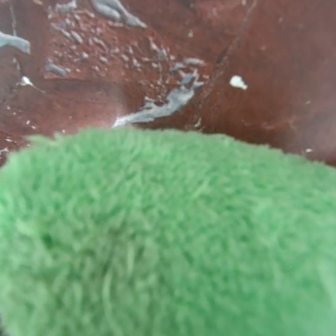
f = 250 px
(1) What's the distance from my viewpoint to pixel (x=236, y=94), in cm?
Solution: around 8.2 centimetres
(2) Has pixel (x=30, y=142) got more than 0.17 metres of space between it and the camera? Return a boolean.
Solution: false
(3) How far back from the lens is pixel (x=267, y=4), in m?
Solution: around 0.066 metres
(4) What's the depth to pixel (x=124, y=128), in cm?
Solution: around 9.6 centimetres
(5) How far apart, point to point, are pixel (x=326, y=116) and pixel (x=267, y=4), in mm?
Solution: around 38 millimetres
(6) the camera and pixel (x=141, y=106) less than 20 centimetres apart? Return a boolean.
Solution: true
